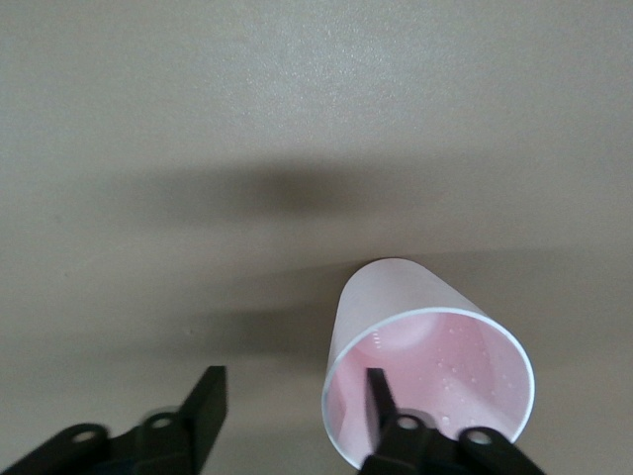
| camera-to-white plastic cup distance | 19.2 cm |
